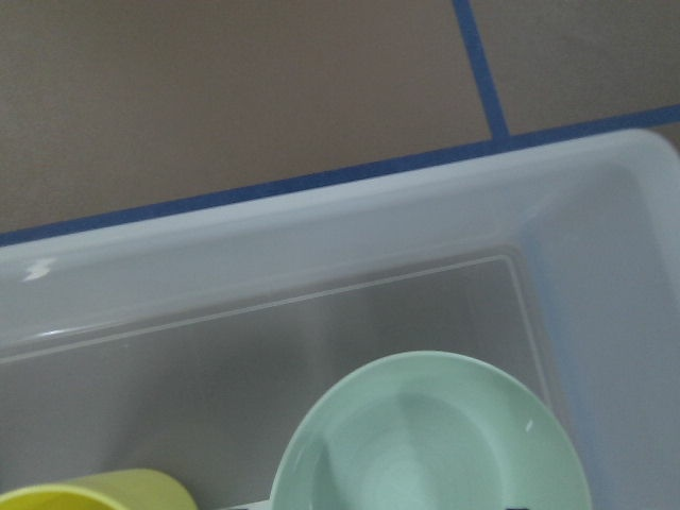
box pixel ... 320,244
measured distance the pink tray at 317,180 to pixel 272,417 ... no pink tray in this image
